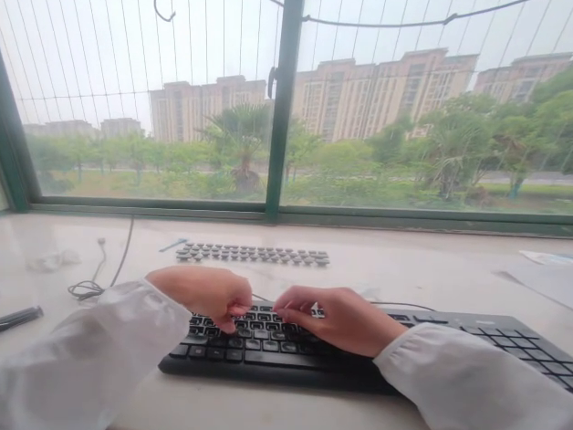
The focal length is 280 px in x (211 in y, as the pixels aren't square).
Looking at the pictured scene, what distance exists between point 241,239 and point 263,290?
266 mm

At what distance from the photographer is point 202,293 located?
24.1 centimetres

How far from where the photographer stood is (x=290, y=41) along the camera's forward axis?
75.4cm

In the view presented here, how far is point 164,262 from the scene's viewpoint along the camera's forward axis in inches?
20.67

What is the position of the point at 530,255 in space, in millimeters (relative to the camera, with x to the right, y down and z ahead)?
(511, 125, 755)

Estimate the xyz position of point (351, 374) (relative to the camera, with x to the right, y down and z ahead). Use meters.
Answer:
(0.062, 0.201, 0.272)

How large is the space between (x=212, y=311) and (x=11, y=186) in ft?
3.634

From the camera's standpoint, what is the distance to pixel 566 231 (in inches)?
37.25

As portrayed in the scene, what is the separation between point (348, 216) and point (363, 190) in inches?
200.59

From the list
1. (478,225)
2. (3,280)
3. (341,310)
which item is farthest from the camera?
(478,225)

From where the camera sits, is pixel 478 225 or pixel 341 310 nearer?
pixel 341 310

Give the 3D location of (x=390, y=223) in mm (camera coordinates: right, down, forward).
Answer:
(288, 36, 921)

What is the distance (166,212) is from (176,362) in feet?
2.576

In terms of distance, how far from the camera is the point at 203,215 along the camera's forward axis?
968 millimetres

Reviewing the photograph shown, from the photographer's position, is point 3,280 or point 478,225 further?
point 478,225

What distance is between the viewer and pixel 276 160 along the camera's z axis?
2.654 feet

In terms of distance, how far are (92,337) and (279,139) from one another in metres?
0.741

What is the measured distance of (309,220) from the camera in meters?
0.919

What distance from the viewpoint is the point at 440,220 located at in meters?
0.924

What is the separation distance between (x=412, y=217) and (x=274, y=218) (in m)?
0.379

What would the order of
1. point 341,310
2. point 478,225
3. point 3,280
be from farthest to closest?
point 478,225, point 3,280, point 341,310

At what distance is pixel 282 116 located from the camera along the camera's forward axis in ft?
2.554
